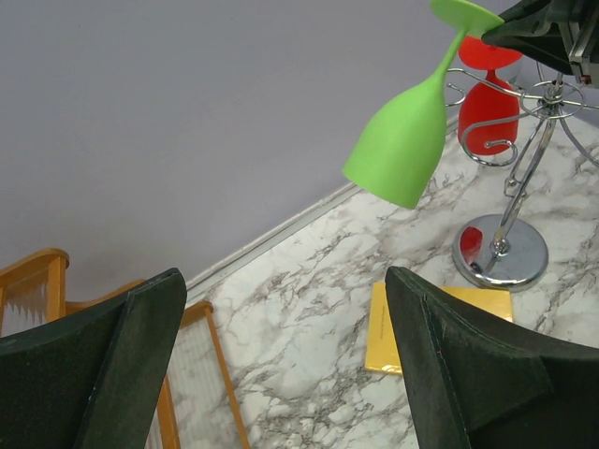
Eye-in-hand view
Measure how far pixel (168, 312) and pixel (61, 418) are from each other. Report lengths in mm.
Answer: ~57 millimeters
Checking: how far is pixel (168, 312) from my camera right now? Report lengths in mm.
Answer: ~129 millimeters
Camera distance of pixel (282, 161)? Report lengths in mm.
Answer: ~678 millimeters
